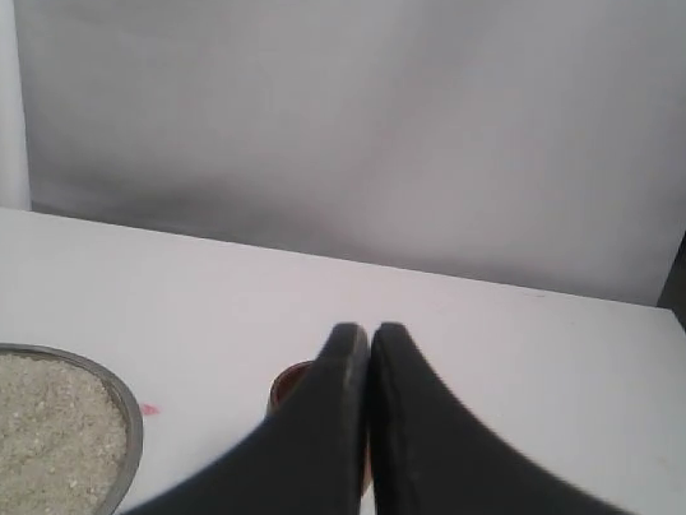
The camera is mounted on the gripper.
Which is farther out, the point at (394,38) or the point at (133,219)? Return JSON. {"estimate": "point at (133,219)"}
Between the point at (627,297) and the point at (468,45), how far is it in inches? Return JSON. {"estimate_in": 14.2}
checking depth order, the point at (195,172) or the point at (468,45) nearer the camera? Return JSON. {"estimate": "point at (468,45)"}
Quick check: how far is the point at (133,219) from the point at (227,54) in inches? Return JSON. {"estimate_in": 10.1}
